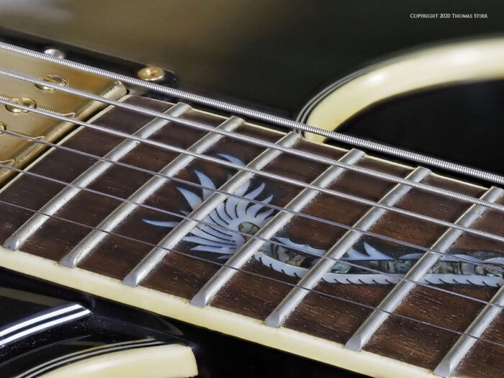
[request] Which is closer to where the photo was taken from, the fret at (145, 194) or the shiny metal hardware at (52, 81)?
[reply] fret
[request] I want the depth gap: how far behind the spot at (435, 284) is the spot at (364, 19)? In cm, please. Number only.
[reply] 5.5
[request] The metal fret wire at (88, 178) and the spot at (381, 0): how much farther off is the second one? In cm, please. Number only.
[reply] 3.6
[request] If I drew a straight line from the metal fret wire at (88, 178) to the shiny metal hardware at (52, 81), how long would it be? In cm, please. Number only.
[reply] 3.6
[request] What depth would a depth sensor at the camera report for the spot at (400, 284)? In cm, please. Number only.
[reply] 16.5
